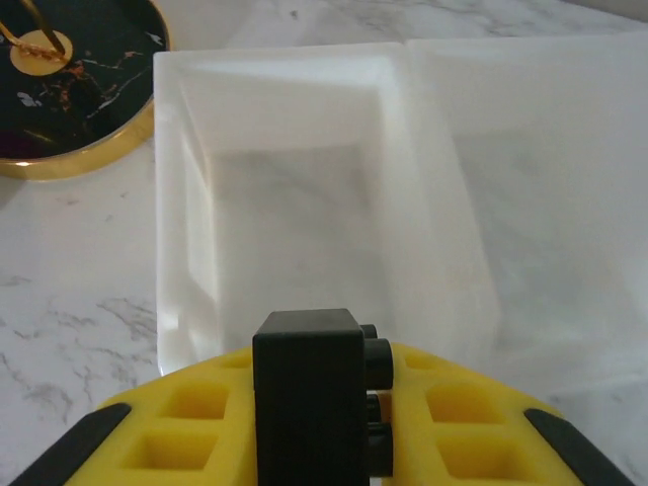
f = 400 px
larger camera distance the tray seen at column 182, row 223 or the spot at pixel column 600, row 113: spot at pixel column 600, row 113
nearer the camera, the spot at pixel column 586, row 212 or the spot at pixel column 471, row 309: spot at pixel column 471, row 309
the spot at pixel column 464, row 243 camera range (mm): 166
the spot at pixel column 471, row 309 distance from the tray seen at column 182, row 223 (mm): 121
depth at the spot at pixel column 80, row 293 (mm): 219
the spot at pixel column 413, row 72 to the spot at pixel column 286, row 320 depth separation (mm): 114
straight-line distance the spot at pixel column 80, row 293 to the spot at pixel column 586, row 212 (mm): 321
